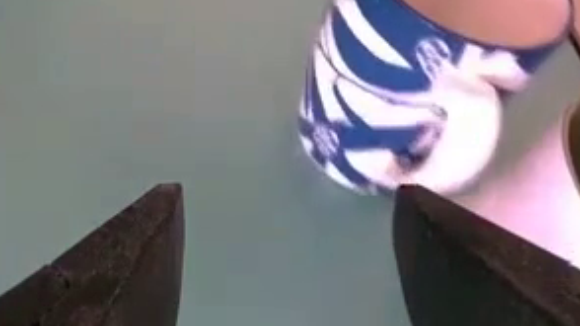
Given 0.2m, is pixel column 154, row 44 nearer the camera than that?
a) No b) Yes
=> a
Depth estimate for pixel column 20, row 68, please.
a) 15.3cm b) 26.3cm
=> b
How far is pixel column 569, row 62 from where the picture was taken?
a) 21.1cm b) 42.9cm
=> b
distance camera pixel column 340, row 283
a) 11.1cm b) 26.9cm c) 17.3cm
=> b
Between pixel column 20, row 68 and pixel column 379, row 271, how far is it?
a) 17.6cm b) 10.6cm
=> a
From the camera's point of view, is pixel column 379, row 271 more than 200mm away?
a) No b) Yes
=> b
